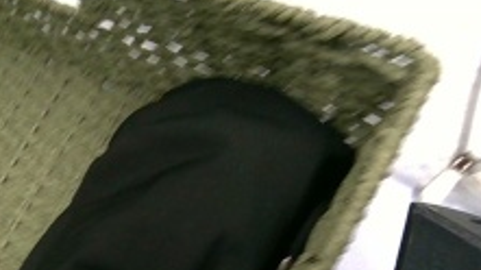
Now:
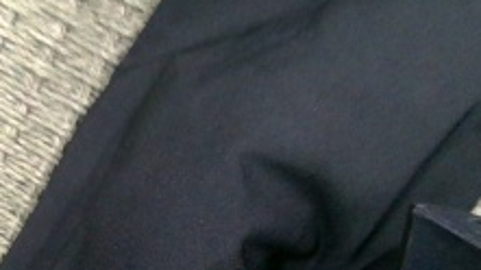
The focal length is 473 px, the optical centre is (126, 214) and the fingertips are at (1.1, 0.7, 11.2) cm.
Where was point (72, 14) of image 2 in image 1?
[43, 177]
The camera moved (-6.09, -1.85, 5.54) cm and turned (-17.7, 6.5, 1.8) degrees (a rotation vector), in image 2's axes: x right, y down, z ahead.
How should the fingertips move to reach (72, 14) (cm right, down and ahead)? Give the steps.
Same point in image 1: (43, 177)
Lens distortion: small
Corrected for the turn = (43, 177) rotated by (17.7, -6.5, -1.8) degrees = (-27, 22)
Shift in x = -27 − 72 = -99 px
Pixels from centre = -27 − 126 = -153 px
Depth = (focal length × move right − pixels from centre × move ahead) / shift = (473 × (-6.09) − (-153) × 5.54) / (-99) = (-2880.57 − (-847.62)) / (-99) = -2032.95 / (-99) = 20.5 cm
Right of the camera = (x − centre x) × depth / focal length = (72 − 126) × 20.5 / 473 = -2.3 cm
Down from the camera = (y − centre y) × depth / focal length = (14 − 214) × 20.5 / 473 = -8.7 cm
From the fingertips = (right, down, depth) − fingertips = (-2.3, -8.7, 20.5) − (1.1, 0.7, 11.2) = (-3.4, -9.4, 9.3) cm
Between the fingers? no
